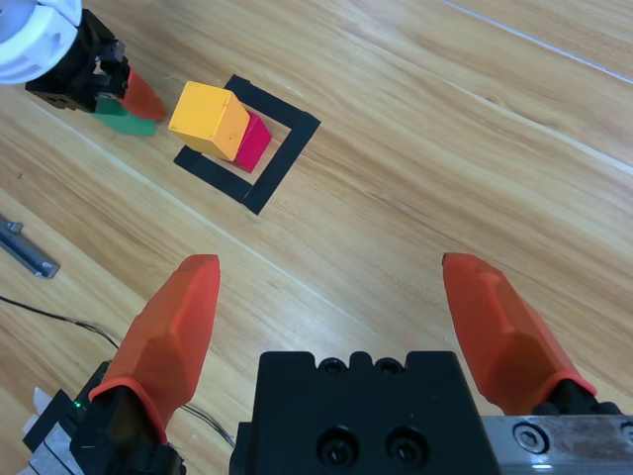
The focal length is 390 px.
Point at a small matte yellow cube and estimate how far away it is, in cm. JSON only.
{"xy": [210, 119], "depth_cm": 27.7}
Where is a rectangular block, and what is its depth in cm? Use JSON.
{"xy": [255, 141], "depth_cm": 32.9}
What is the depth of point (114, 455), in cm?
7.3
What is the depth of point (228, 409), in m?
0.320
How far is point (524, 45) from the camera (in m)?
0.331
